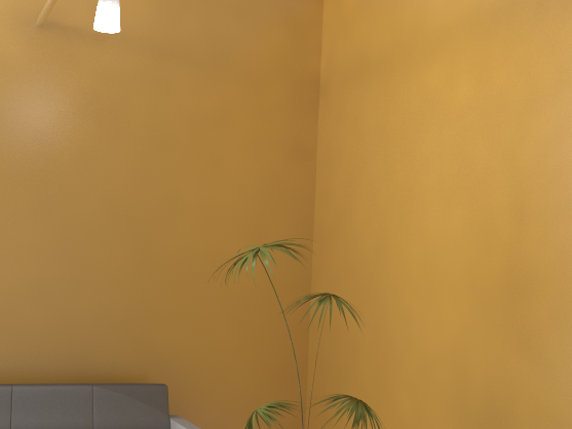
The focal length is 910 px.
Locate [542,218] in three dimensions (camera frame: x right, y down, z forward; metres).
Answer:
(1.58, 0.02, 5.58)

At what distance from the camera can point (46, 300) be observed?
781 cm

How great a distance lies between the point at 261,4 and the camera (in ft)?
28.4

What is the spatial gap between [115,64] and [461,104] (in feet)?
10.7

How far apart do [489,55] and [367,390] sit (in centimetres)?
297

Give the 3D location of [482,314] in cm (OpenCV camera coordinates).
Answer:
(131, 67, 612)

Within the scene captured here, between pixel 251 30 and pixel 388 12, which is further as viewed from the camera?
pixel 251 30

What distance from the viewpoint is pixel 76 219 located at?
792cm

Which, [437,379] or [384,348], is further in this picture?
[384,348]

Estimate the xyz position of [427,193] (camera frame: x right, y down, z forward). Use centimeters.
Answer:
(107, -16, 686)

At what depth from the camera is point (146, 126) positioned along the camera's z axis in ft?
26.9

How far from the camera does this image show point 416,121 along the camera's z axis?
7074 millimetres

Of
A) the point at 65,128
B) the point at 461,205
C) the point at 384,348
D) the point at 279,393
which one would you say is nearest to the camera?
the point at 461,205

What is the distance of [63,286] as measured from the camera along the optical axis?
309 inches

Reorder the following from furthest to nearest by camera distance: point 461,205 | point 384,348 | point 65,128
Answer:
point 65,128
point 384,348
point 461,205

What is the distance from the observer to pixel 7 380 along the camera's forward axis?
767cm

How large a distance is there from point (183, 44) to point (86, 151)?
134cm

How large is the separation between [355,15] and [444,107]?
1.89 metres

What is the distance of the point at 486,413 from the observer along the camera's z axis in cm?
602

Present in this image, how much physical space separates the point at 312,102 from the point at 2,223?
3090 mm

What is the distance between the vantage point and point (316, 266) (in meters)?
8.65

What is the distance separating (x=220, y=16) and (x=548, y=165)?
4.02 metres

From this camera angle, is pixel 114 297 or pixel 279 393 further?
pixel 279 393
